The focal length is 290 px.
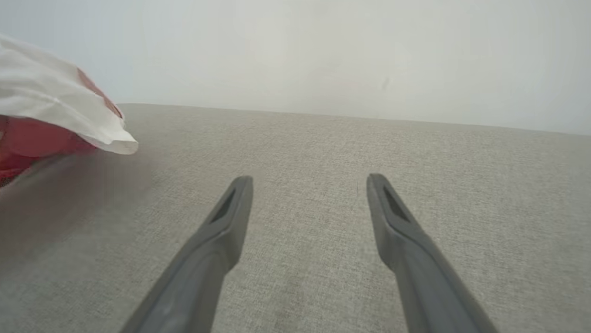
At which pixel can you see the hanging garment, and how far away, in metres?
[21,101], 0.190 metres

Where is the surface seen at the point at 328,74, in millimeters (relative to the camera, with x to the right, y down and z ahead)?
(59, -164, 508)

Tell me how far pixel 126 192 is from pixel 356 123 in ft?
0.839

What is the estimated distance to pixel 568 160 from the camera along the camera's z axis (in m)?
0.222

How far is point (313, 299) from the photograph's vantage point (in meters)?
0.155

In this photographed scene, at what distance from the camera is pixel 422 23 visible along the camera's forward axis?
413mm

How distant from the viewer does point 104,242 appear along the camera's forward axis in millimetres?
220

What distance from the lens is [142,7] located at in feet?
1.945

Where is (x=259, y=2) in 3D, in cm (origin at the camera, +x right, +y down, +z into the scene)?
(-6.0, -27.9, 49.5)

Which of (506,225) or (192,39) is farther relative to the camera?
(192,39)

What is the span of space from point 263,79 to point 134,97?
365mm

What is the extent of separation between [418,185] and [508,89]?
0.322 metres

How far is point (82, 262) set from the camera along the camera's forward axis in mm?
207

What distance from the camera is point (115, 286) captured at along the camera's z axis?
186 mm

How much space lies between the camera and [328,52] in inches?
19.29

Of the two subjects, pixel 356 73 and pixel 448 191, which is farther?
pixel 356 73

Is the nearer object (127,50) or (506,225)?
(506,225)

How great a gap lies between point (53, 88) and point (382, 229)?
24.2cm
